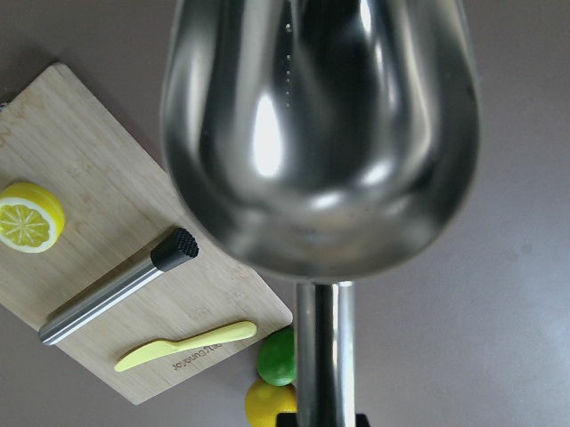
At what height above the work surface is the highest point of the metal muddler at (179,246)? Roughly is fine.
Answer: roughly 5 centimetres
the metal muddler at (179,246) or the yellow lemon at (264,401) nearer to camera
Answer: the metal muddler
